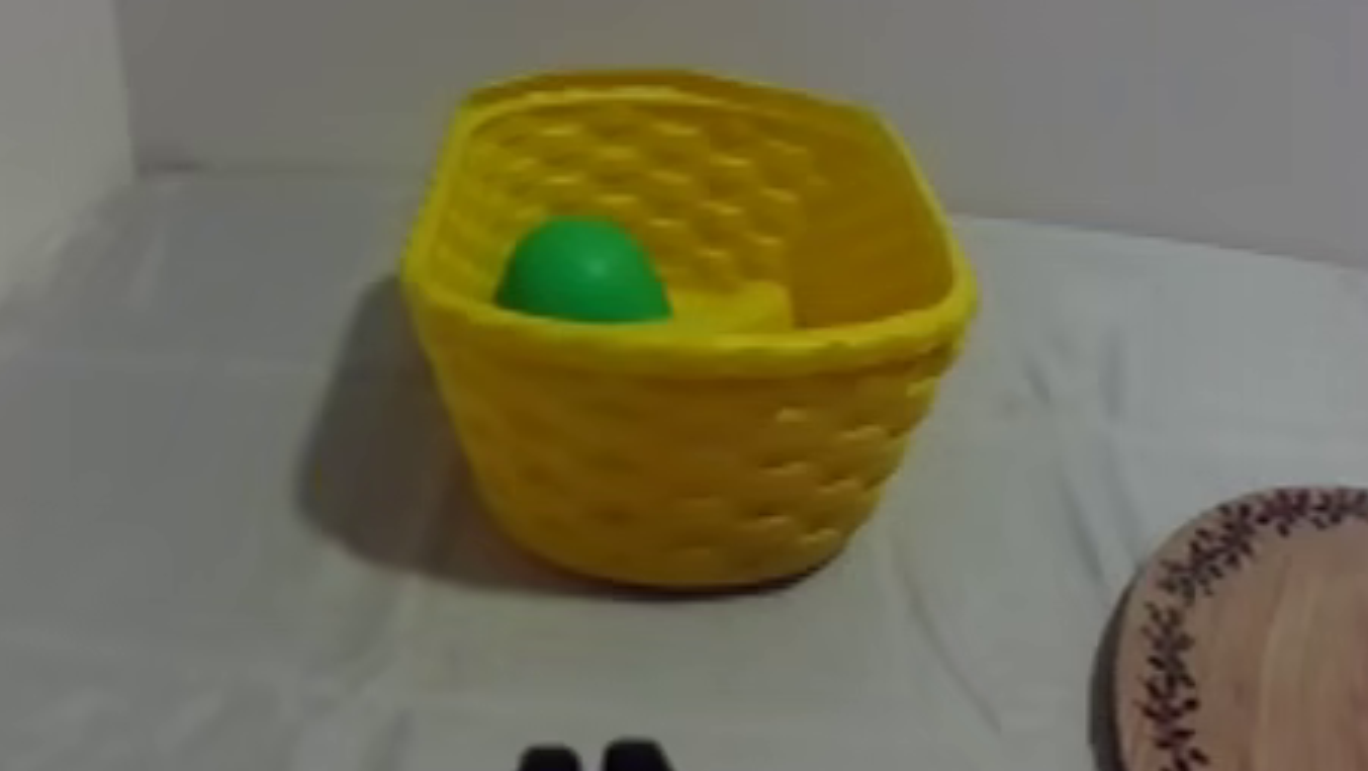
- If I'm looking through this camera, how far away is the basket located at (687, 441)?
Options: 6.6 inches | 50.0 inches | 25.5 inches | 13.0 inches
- 13.0 inches
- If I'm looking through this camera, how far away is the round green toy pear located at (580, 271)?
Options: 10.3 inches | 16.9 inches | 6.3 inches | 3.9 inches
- 16.9 inches
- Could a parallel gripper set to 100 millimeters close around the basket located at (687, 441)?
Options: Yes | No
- No
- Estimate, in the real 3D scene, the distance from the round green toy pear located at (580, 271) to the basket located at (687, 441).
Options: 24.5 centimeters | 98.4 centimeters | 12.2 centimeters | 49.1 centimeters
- 12.2 centimeters
